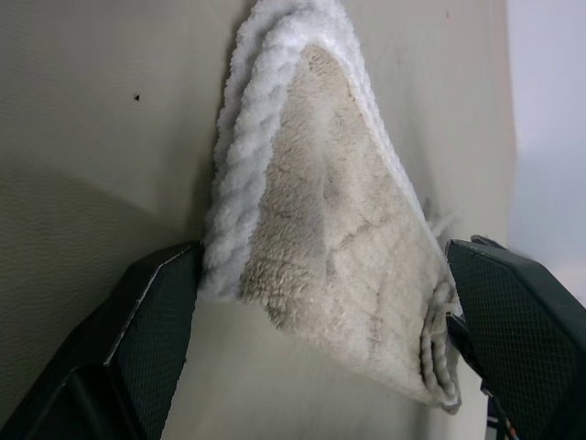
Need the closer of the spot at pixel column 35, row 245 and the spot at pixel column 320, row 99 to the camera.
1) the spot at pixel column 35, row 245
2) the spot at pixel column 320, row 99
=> 1) the spot at pixel column 35, row 245
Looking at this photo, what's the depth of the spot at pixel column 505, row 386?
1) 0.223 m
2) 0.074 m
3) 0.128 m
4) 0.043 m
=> 2) 0.074 m
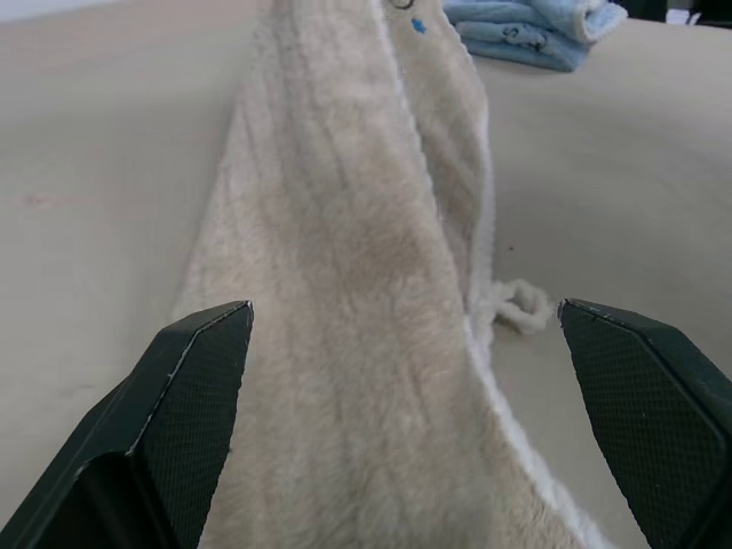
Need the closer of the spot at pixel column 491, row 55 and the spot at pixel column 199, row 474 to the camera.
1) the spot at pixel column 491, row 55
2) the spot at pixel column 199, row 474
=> 2) the spot at pixel column 199, row 474
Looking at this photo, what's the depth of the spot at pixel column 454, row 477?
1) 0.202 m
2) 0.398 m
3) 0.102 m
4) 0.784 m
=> 3) 0.102 m
